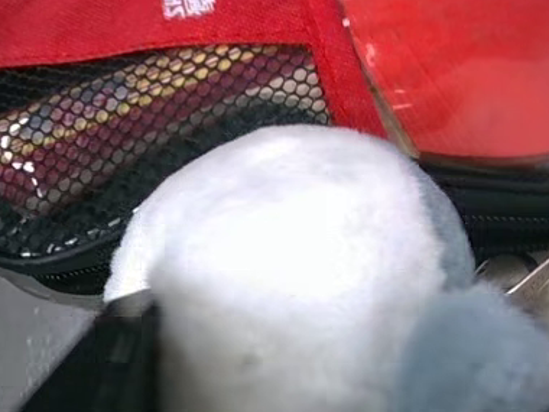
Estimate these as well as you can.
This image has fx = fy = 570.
> Now determine: the spot at pixel x=458, y=127 or the spot at pixel x=373, y=340, which is farther from the camera?
spot at pixel x=458, y=127
> The spot at pixel x=458, y=127 to the spot at pixel x=218, y=288, how far, in centimetres? Leave out the unit.
10.0
> How far into the scene is the spot at pixel x=218, y=288, counting from the camera, in centimetres? Leave out the unit.
8.6
